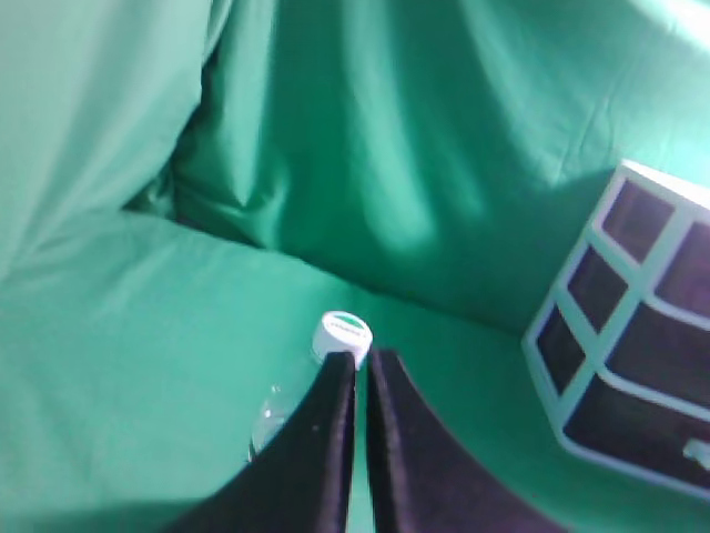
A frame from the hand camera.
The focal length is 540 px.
the spot at pixel column 154, row 518 compared to the white cap at column 341, row 334, nearer: the white cap at column 341, row 334
distance camera to the spot at pixel column 640, row 284: 549 mm
dist the spot at pixel column 543, row 502 to the white cap at column 341, row 334: 334 mm
Euclidean distance the spot at pixel column 604, row 428 to the spot at pixel column 308, row 332: 337 mm
distance from camera to the spot at pixel column 604, row 428: 582 mm
real distance the spot at pixel column 640, row 284 to the spot at pixel column 686, row 64: 306 mm
more distant of the spot at pixel column 308, row 332 / the spot at pixel column 543, row 502: the spot at pixel column 308, row 332
depth of the spot at pixel column 341, row 121: 719 mm
